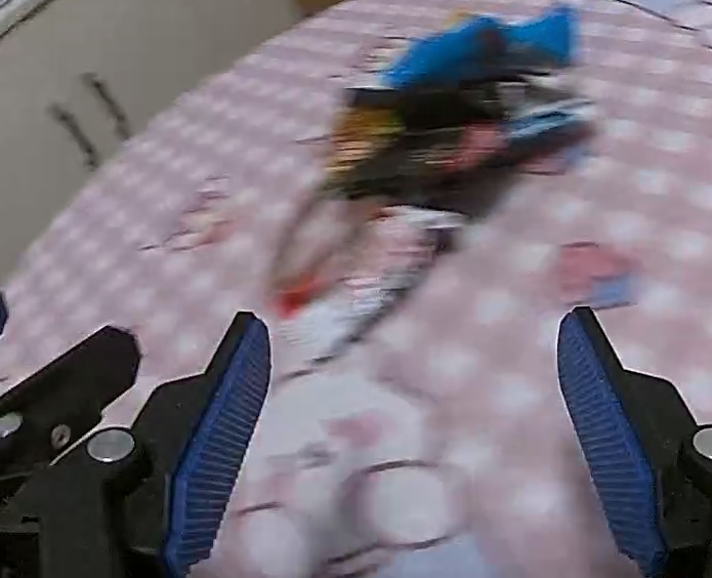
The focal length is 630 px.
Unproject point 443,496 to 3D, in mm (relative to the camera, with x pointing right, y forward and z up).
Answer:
(23, 170, -59)

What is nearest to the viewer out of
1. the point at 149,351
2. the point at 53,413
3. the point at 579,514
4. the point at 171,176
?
the point at 53,413

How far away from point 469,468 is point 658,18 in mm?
242

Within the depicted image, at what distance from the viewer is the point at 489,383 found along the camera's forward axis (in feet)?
0.617

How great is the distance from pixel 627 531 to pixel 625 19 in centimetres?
28.5

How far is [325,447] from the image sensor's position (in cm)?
19.5

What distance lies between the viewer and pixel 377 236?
0.249 meters

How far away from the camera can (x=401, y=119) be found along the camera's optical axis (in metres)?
0.231

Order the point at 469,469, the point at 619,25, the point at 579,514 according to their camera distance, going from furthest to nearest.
1. the point at 619,25
2. the point at 469,469
3. the point at 579,514

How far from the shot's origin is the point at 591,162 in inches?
9.03

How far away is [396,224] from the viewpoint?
8.80 inches

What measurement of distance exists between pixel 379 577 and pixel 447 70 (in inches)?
7.05

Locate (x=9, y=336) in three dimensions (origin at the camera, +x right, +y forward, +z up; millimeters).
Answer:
(-185, 303, -33)

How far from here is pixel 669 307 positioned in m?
0.177

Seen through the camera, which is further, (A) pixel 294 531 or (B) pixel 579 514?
(A) pixel 294 531

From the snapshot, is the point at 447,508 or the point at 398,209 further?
the point at 398,209

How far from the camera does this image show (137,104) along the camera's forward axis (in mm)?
876

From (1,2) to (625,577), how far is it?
0.961 meters

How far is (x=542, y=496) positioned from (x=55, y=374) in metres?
0.125

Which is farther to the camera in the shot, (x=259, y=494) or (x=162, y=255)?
(x=162, y=255)

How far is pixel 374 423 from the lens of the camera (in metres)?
0.195

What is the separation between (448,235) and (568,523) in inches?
4.72

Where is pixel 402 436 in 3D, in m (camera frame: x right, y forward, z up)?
(0.013, 0.188, -0.045)
